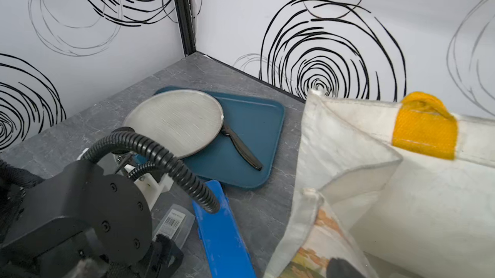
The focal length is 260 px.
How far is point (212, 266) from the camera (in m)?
0.321
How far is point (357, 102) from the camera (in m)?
0.208
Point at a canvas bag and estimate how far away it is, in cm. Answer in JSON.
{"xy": [451, 215], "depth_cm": 20.3}
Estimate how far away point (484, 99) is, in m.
0.362
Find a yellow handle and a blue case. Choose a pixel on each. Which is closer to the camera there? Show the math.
Yellow handle: pixel (422, 125), depth ~ 19.7 cm
Blue case: pixel (227, 247), depth ~ 33.5 cm
Compare the depths: 19.7 < 33.5
Answer: yellow handle
